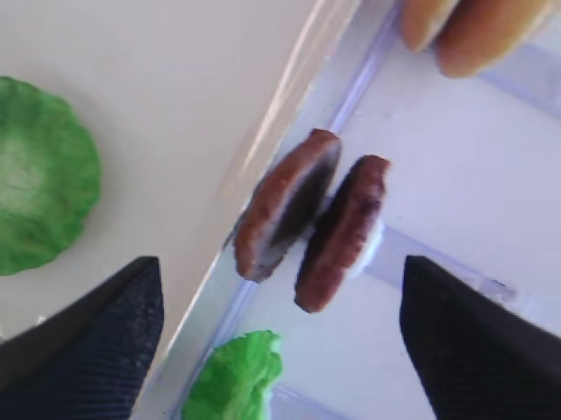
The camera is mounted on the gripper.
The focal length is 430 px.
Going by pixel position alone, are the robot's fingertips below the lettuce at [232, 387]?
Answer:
No
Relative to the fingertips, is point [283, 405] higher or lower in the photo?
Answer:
Lower
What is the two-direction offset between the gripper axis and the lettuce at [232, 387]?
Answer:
Left by 2.9 centimeters; down by 13.0 centimeters
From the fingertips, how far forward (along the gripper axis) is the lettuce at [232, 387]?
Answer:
9.1 centimeters
